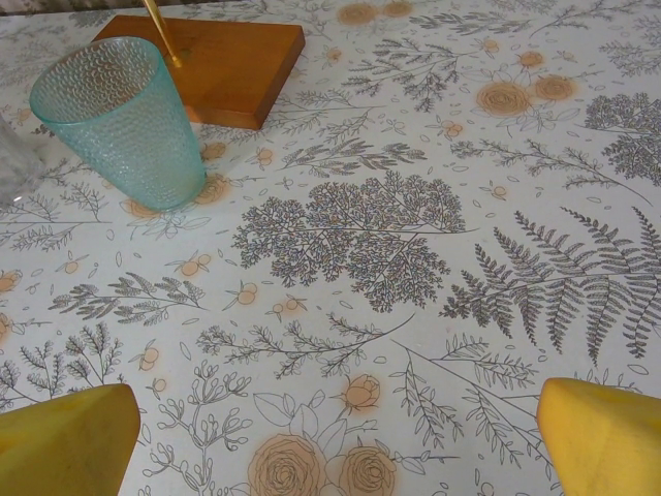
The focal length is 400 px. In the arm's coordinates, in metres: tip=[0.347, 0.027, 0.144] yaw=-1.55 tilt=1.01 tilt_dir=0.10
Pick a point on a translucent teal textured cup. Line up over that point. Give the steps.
Translucent teal textured cup: at (108, 100)
Where the gripper would land: (367, 457)
Offset right in the image ≈ -0.153 m
Offset up in the image ≈ 0.203 m
Image right, in the arm's axes = (cos(yaw), sin(yaw)) = (cos(-1.55), sin(-1.55)) = (0.021, -1.000)
Image up, in the arm's axes = (-sin(yaw), cos(yaw)) = (1.000, 0.021)
Move = offset right × image right + offset up × image up = -0.153 × (0.021, -1.000) + 0.203 × (1.000, 0.021) = (0.200, 0.157) m
Target = tip + move = (0.347, 0.027) + (0.200, 0.157) = (0.547, 0.184) m
Length of the move = √(0.200² + 0.157²) = 0.254 m
Already lined up (within 0.02 m)? 0.254 ≥ 0.02, so no
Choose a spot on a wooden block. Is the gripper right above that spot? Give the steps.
Wooden block: at (230, 78)
Where the gripper would land: (367, 457)
Offset right in the image ≈ -0.100 m
Offset up in the image ≈ 0.291 m
Image right, in the arm's axes = (cos(yaw), sin(yaw)) = (cos(-1.55), sin(-1.55)) = (0.021, -1.000)
Image up, in the arm's axes = (-sin(yaw), cos(yaw)) = (1.000, 0.021)
Move = offset right × image right + offset up × image up = -0.100 × (0.021, -1.000) + 0.291 × (1.000, 0.021) = (0.289, 0.106) m
Target = tip + move = (0.347, 0.027) + (0.289, 0.106) = (0.636, 0.133) m
Length of the move = √(0.289² + 0.106²) = 0.308 m
Lined up (within 0.02 m)? 0.308 ≥ 0.02, so no
